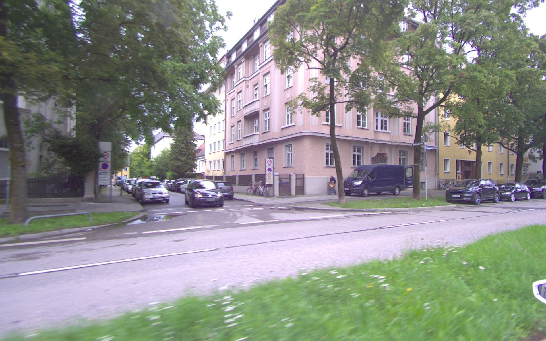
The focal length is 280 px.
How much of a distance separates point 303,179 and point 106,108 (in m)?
14.9

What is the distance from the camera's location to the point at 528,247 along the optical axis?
4288 mm

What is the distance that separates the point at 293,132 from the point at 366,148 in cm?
795

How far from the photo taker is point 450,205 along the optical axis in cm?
1647

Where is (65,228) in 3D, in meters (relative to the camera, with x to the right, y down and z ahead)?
(-6.02, 1.54, 8.06)

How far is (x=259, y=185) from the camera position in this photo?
76.4 feet

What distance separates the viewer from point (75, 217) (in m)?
9.63

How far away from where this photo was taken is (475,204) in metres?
17.3

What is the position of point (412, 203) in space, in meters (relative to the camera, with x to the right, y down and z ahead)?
(7.49, 1.60, 15.23)

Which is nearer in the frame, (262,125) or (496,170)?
(262,125)

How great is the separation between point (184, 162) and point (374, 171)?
3687 centimetres

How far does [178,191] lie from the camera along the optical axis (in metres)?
30.5

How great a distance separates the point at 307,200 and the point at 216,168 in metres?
27.5

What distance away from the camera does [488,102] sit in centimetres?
2377

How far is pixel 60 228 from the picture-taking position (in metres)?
7.95

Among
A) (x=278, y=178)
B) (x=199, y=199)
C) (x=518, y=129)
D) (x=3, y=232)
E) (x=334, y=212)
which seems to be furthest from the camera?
(x=518, y=129)

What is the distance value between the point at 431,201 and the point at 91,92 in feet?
57.8

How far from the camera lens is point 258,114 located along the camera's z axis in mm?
29503

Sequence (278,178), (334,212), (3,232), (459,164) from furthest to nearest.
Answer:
1. (459,164)
2. (278,178)
3. (334,212)
4. (3,232)

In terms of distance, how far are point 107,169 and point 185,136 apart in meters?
36.0

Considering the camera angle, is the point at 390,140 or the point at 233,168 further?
the point at 233,168

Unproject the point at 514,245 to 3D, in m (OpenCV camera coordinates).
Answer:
(4.04, 1.19, 4.72)
